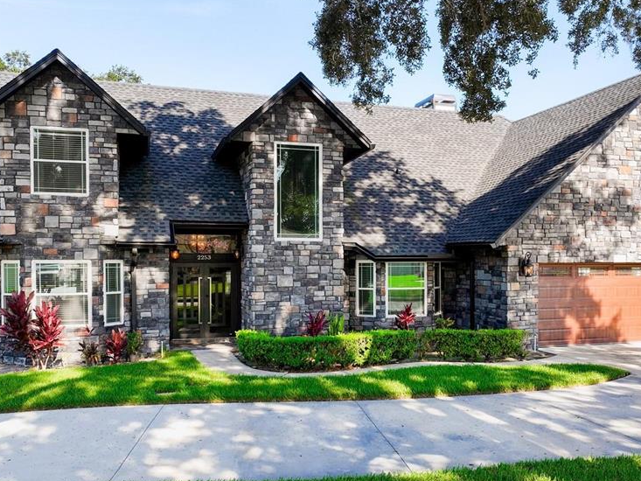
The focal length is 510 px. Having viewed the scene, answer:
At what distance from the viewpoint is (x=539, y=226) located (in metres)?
13.4

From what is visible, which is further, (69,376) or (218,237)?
(218,237)

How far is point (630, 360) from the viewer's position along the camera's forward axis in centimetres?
1161

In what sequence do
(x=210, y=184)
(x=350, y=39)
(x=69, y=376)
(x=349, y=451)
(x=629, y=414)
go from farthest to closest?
1. (x=210, y=184)
2. (x=350, y=39)
3. (x=69, y=376)
4. (x=629, y=414)
5. (x=349, y=451)

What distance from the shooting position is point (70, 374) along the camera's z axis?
33.6ft

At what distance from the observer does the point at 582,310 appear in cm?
1393

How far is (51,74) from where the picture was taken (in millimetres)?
12893

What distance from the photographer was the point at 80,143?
1308 centimetres

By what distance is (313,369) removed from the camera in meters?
10.9

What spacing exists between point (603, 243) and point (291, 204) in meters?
8.76

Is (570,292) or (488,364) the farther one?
(570,292)

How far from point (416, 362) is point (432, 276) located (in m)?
4.33

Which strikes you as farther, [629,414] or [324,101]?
[324,101]

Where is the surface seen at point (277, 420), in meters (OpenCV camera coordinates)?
(-0.61, 2.61, 7.36)

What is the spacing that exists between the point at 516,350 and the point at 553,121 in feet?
30.4

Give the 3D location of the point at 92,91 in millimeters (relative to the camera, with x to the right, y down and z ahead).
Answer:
(-5402, -3527, 13074)

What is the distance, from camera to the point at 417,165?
18.1m

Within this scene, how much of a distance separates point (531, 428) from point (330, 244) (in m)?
7.97

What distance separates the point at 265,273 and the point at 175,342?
11.9ft

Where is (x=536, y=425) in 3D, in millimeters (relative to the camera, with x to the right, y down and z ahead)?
(3077, 2633, 6927)

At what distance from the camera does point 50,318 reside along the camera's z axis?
1180 centimetres

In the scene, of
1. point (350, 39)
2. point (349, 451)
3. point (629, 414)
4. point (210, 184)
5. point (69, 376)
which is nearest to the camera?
point (349, 451)

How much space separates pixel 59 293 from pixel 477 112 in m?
11.0
